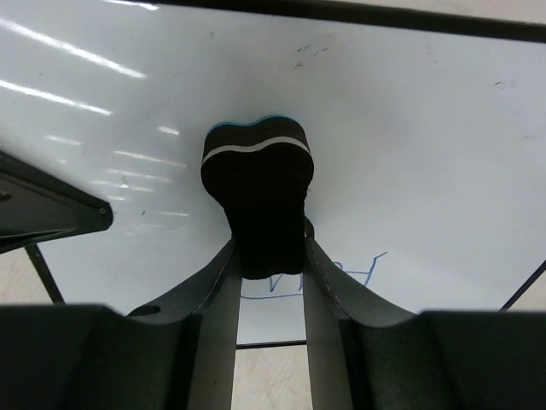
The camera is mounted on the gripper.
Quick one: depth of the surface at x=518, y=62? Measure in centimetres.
12.6 cm

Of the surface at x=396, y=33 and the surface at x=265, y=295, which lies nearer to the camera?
the surface at x=396, y=33

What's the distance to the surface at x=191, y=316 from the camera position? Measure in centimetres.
6.6 cm

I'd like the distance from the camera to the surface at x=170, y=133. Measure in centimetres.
13.0 cm

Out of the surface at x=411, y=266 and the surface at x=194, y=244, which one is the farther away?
the surface at x=411, y=266

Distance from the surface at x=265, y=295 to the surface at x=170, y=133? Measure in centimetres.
12.2 cm

